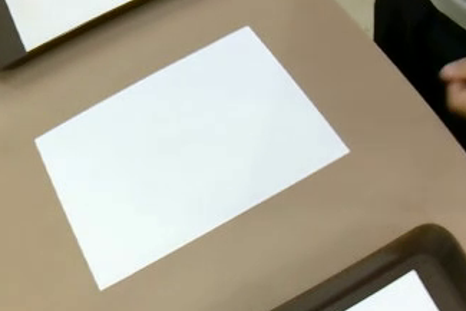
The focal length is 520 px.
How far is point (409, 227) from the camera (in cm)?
41.6
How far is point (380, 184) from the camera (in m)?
0.437
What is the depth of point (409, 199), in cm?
42.5
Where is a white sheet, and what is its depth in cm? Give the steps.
Position in the image: (214, 134)
Edge pixels: (66, 215), (298, 87)
Span in pixels = √((298 - 66)² + (215 - 87)²) = 265 px
Real span ≈ 26.0 cm
Distance from the camera = focal length × real span / span in pixels = 520 × 26.0 / 265 = 51.0 cm
